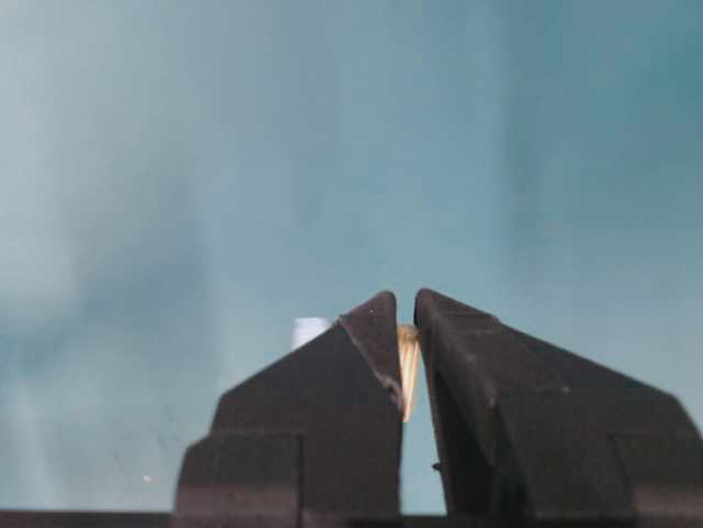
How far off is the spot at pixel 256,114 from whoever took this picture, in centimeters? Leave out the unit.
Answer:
22
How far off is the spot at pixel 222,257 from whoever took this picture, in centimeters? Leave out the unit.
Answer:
23
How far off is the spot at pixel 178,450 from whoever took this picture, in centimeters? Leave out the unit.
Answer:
25
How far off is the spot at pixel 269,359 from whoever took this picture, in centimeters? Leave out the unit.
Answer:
23
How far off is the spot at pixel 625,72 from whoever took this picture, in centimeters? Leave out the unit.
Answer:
20
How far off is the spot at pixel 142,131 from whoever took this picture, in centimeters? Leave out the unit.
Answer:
22
